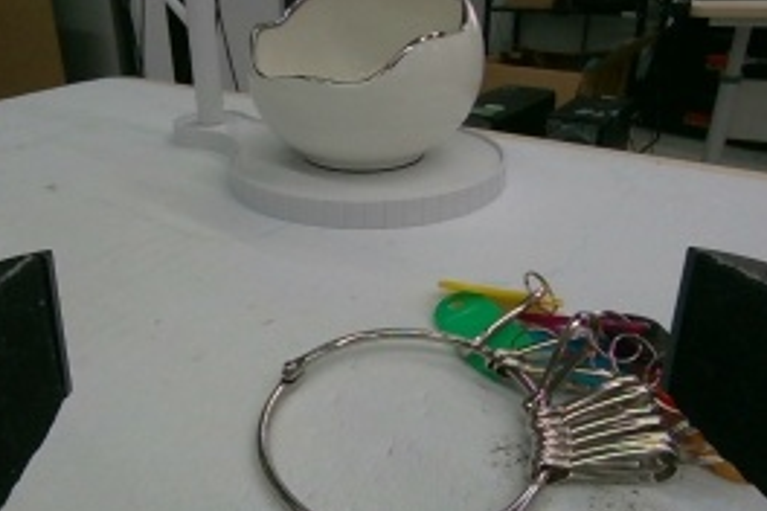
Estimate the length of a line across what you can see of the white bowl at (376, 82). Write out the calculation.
Actual size ≈ 12.0 cm
Edge pixels: (264, 116), (477, 31)
Size in the image = √((477 - 264)² + (116 - 31)²) = 229 px
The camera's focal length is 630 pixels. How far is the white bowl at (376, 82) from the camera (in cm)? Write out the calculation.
Distance from the camera = focal length × actual size / size in the image = 630 × 12.0 / 229 = 33.0 cm
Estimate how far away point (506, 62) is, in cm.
294.3
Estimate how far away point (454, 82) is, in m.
0.326
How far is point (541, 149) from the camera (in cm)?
41.8
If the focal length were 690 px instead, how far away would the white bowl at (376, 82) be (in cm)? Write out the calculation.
Distance from the camera = focal length × actual size / size in the image = 690 × 12.0 / 229 = 36.2 cm
